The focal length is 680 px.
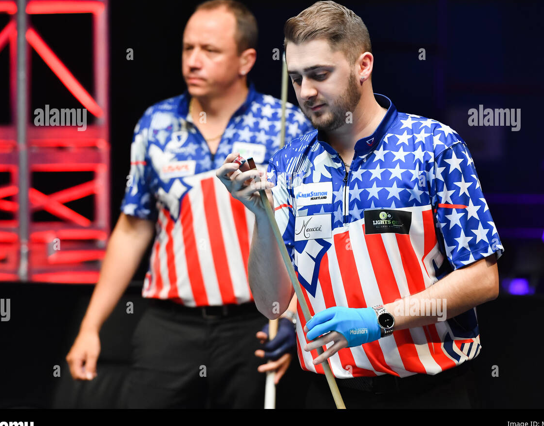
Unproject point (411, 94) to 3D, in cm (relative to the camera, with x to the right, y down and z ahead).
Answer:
(64, -55, 314)

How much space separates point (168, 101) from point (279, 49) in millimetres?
573

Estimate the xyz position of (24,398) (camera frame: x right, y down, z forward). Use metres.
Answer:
(-1.14, 0.85, 3.16)

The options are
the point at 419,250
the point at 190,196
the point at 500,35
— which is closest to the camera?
the point at 419,250

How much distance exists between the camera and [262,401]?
8.72 ft

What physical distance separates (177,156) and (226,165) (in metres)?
1.10

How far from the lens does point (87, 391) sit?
3079 mm

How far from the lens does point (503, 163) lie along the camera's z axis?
3359 mm

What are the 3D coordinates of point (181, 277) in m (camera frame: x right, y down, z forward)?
(-0.36, 0.25, 2.71)

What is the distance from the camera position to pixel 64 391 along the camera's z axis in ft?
10.2

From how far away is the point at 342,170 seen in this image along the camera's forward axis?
1.84 m

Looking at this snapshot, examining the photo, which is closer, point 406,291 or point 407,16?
point 406,291

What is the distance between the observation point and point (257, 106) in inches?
110

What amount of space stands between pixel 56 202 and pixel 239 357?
129 centimetres

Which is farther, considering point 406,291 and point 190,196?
point 190,196

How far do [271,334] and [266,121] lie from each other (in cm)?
84

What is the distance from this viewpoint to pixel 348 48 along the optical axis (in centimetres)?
178

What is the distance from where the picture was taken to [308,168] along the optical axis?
1891mm

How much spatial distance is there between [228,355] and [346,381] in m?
0.91

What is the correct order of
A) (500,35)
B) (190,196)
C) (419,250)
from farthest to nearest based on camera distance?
1. (500,35)
2. (190,196)
3. (419,250)

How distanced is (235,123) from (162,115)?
321mm

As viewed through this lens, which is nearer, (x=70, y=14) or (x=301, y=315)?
(x=301, y=315)

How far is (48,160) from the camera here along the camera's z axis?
10.9 ft
